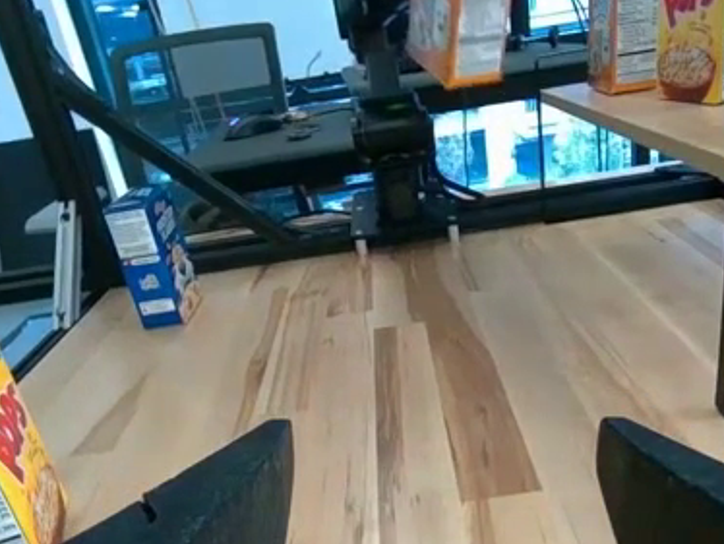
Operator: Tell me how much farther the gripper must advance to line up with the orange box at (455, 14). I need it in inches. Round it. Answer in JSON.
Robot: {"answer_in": 14}
